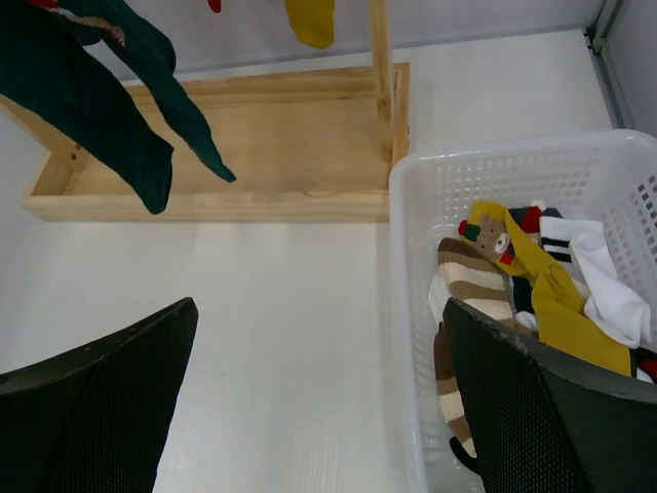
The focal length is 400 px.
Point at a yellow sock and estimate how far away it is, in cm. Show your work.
Pixel: (311, 15)
Edges: (291, 24), (333, 24)
Apparent size = 333 - 291 = 42 px
Real size ≈ 5.1 cm
Depth = focal length · real size / apparent size = 400 · 5.1 / 42 = 48.6 cm
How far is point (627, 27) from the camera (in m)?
0.551
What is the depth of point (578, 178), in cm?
43.2
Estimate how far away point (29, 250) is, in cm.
61.8
